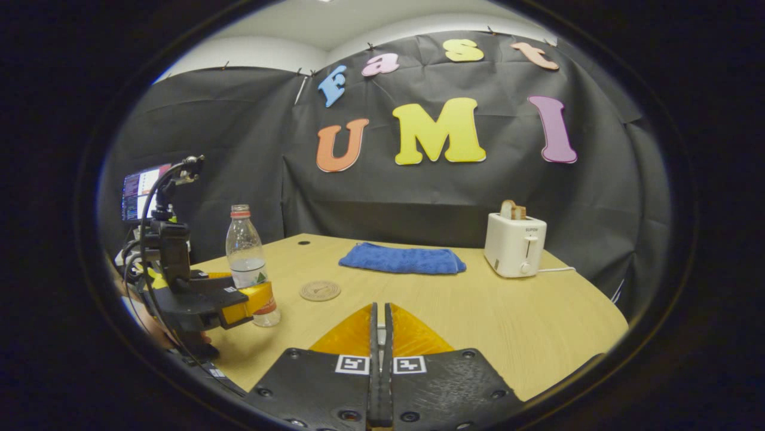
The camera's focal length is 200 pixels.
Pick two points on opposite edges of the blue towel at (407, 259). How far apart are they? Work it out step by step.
Physical span ≈ 35.4 cm
Opposite edges: (347, 254), (465, 264)
Span in pixels = √((465 - 347)² + (264 - 254)²) = 118 px
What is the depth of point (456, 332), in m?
0.258
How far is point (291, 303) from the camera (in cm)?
34.2
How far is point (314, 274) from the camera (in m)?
0.498
